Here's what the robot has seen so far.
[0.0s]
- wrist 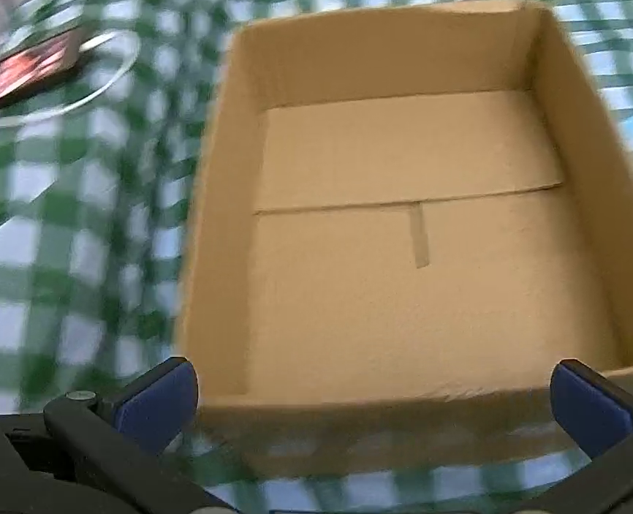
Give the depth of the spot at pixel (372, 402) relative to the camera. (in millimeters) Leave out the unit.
239
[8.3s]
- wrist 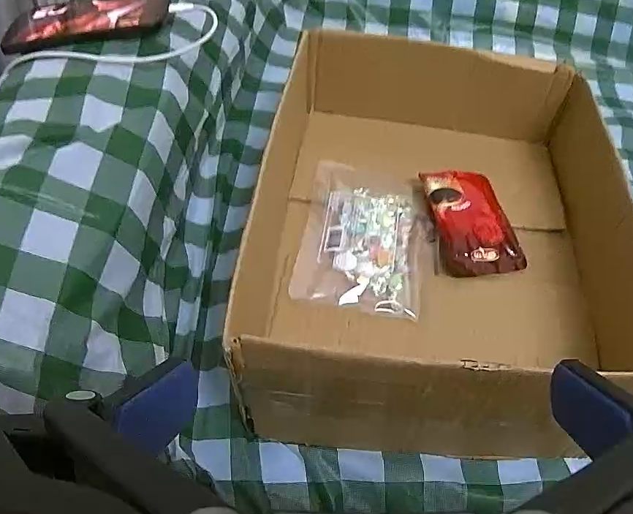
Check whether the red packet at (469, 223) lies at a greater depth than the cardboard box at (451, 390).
Yes
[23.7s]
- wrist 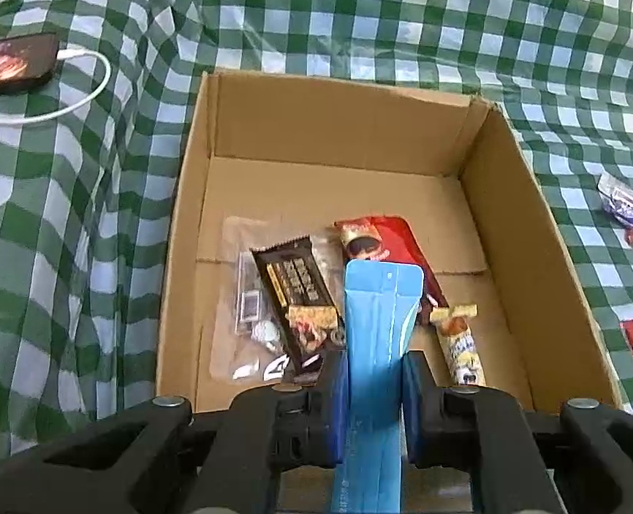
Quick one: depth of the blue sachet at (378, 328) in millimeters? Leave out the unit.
152
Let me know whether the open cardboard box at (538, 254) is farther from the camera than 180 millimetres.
Yes
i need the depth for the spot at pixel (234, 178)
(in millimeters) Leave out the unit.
513
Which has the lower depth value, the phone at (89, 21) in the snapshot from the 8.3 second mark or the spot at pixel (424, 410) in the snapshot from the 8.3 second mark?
spot at pixel (424, 410) in the snapshot from the 8.3 second mark
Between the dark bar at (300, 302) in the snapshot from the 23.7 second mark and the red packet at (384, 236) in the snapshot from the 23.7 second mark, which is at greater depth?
red packet
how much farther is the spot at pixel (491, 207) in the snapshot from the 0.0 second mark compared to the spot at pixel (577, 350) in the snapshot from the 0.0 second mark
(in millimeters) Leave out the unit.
79
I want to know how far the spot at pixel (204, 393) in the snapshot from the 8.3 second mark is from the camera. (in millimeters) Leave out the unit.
395
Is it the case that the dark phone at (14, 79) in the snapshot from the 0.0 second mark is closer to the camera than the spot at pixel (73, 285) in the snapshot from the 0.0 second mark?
No
